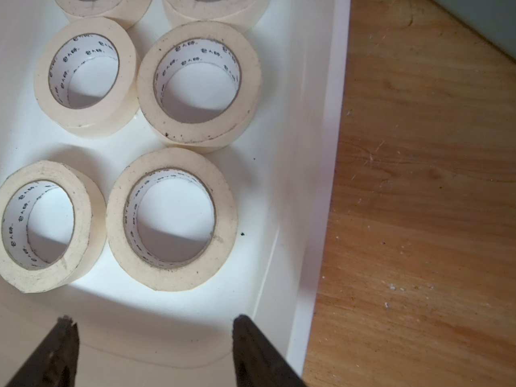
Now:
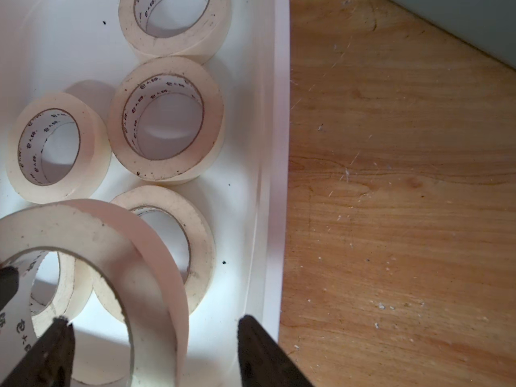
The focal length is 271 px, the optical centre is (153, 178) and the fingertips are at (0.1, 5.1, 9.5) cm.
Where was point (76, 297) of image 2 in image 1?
[90, 253]
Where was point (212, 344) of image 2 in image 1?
[222, 313]
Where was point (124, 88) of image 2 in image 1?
[158, 47]
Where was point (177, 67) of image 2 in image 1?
[217, 33]
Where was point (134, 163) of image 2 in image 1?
[163, 123]
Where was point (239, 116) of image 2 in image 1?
[271, 92]
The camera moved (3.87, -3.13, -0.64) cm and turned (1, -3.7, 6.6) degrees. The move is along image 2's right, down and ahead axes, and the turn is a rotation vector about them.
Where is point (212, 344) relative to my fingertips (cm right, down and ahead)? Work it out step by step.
In image 1: (222, 313)
Lens distortion: small
With the camera's turn undone = (222, 313) rotated by (-1, 3.7, -6.6) degrees = (258, 312)
Parallax in x = 258 - 212 = 46 px
Pixels from centre = 258 - 153 = 105 px
Depth = (focal length · move right - pixels from centre · move ahead) / parallax = (271 · 3.87 - 105 · (-0.64)) / 46 = (1048.77 - (-67.2)) / 46 = 1115.97 / 46 = 24.3 cm
Right of the camera ≈ 5.3 cm
Down from the camera ≈ 14.0 cm
From the fingertips = (right, down, depth) - fingertips = (5.3, 14.0, 24.3) - (0.1, 5.1, 9.5) = (5.2, 8.9, 14.8) cm
Between the fingers? no
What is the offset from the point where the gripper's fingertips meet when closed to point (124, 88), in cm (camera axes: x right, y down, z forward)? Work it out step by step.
In image 1: (158, 47)
Lens distortion: small
With the camera's turn undone = (158, 47) rotated by (-1, 3.7, -6.6) degrees = (161, 52)
Parallax in x = 161 - 124 = 37 px
Pixels from centre = 161 - 153 = 8 px
Depth = (focal length · move right - pixels from centre · move ahead) / parallax = (271 · 3.87 - 8 · (-0.64)) / 37 = (1048.77 - (-5.12)) / 37 = 1053.89 / 37 = 28.5 cm
Right of the camera ≈ -3.1 cm
Down from the camera ≈ -8.9 cm
From the fingertips = (right, down, depth) - fingertips = (-3.1, -8.9, 28.5) - (0.1, 5.1, 9.5) = (-3.2, -14.0, 19.0) cm
Between the fingers? no
